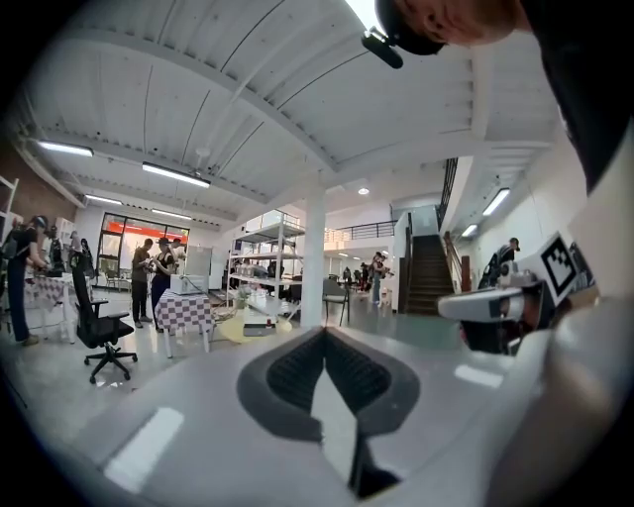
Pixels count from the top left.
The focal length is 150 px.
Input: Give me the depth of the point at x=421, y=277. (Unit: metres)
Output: 3.833 metres
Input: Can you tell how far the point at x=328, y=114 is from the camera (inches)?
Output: 51.5 inches
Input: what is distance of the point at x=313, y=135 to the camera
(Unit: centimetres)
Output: 161.6 centimetres
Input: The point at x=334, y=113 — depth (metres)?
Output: 1.293 metres
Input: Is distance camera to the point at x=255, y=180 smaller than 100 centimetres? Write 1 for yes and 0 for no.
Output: 0
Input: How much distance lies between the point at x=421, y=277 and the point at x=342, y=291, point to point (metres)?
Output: 2.939 metres
